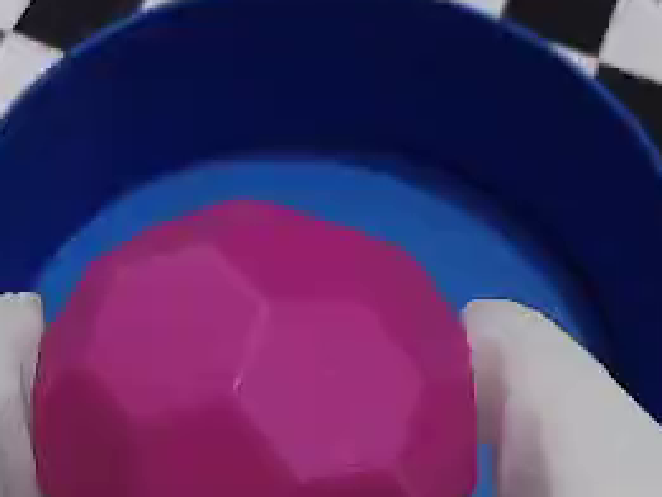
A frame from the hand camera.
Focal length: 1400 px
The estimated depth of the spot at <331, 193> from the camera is 0.231m.
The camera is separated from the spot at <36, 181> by 0.201m.
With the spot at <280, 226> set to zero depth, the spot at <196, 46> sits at 0.094m.
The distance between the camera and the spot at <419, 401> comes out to 0.105m.
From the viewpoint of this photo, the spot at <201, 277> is 0.108m away.
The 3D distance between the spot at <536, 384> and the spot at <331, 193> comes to 0.131m.
